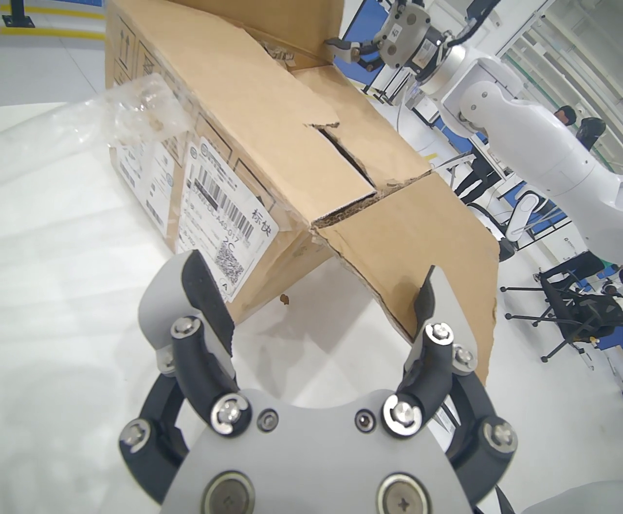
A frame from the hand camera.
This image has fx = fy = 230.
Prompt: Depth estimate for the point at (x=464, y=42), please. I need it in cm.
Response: 28.6

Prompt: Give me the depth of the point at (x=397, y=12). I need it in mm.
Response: 271

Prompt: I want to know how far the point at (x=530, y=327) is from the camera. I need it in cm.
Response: 233.3

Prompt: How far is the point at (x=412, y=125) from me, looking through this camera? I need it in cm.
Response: 481.5

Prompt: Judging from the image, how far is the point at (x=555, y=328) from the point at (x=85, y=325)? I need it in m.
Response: 4.063

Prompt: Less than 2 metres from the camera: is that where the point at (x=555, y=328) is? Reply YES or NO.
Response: NO

